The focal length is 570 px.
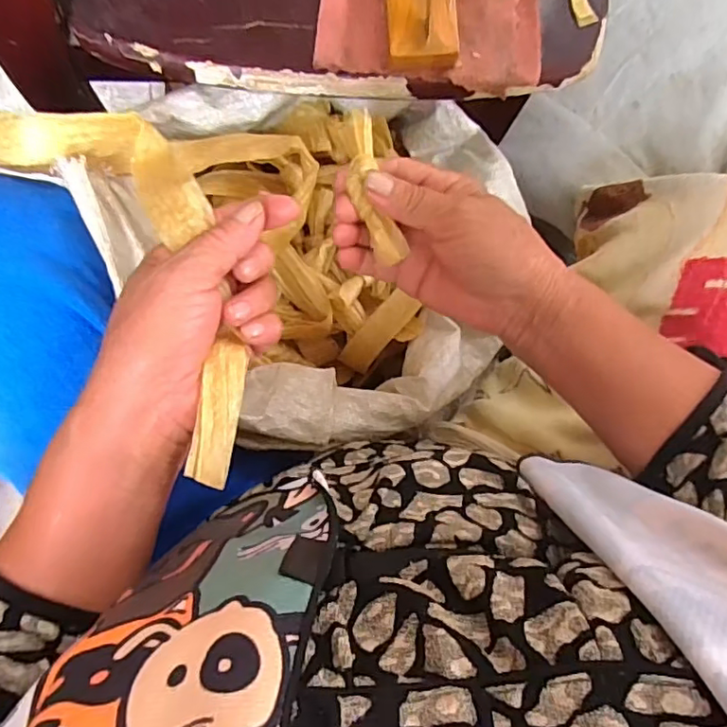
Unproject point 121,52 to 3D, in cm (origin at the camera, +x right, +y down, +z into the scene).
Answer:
(-16.7, -21.5, 39.4)

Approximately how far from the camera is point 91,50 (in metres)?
0.400

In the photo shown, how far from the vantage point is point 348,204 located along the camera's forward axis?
1.029 feet

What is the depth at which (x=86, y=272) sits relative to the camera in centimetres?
35.0

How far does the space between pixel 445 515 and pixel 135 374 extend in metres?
0.150

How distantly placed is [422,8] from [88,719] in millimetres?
412

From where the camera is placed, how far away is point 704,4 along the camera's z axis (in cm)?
56.4

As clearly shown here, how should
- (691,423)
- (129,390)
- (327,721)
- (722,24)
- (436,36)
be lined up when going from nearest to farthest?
(327,721) < (129,390) < (691,423) < (436,36) < (722,24)

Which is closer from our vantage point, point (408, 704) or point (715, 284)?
point (408, 704)

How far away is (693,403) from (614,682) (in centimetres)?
17.3

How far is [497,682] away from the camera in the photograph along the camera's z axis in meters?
0.158

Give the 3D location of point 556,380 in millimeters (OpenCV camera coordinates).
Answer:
(108, 9, 320)

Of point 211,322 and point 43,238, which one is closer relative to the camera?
point 211,322

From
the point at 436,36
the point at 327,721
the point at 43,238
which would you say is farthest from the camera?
the point at 436,36

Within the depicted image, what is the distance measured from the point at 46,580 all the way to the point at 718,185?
1.518 ft

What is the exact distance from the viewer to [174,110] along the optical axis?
0.405 m

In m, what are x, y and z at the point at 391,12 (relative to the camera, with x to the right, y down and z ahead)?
(0.018, -0.231, 0.377)

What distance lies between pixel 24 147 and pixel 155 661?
1.057ft

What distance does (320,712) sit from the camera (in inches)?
5.77

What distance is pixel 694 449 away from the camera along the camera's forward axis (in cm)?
27.3

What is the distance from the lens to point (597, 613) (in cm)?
17.1

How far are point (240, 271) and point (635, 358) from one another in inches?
8.06

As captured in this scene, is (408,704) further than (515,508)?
No
